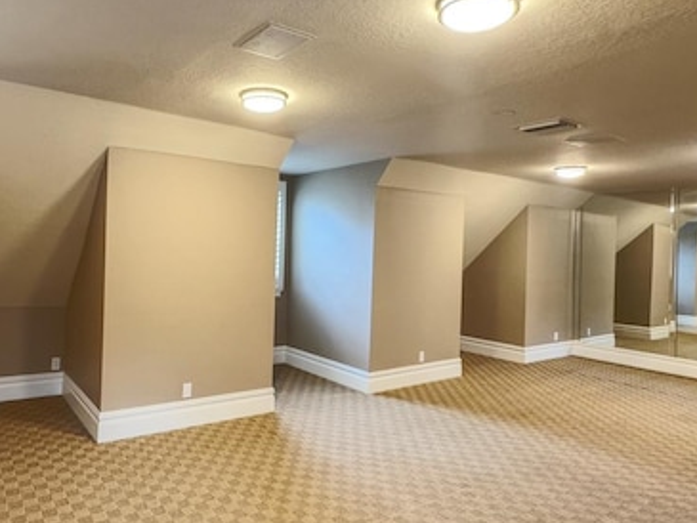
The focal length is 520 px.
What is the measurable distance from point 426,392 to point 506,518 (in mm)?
2639

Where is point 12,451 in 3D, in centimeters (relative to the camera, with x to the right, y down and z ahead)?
(-243, 138, 351)

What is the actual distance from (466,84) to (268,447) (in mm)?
2889

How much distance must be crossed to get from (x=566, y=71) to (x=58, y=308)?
185 inches

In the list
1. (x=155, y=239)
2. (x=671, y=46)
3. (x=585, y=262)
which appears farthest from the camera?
(x=585, y=262)

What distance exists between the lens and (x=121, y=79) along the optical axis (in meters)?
2.87

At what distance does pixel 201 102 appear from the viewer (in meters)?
3.37

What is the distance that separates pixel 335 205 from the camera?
6012mm

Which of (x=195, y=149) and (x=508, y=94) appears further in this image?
(x=195, y=149)

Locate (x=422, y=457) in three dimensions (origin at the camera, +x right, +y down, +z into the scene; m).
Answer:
(0.52, 1.44, 4.06)

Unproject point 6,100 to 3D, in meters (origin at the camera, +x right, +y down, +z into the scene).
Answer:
(-2.14, -1.01, 2.97)

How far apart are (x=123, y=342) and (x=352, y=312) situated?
103 inches

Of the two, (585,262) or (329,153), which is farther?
(585,262)

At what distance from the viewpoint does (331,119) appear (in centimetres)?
386

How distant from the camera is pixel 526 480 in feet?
12.4

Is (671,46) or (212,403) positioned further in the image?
(212,403)

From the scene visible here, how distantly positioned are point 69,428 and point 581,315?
721cm

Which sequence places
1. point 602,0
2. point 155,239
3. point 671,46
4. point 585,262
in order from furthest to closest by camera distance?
point 585,262
point 155,239
point 671,46
point 602,0

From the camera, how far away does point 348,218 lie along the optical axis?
19.1ft

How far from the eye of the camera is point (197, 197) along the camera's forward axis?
4224 millimetres

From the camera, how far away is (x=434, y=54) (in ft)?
8.65

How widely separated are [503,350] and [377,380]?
2.82 m

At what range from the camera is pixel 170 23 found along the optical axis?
86.5 inches
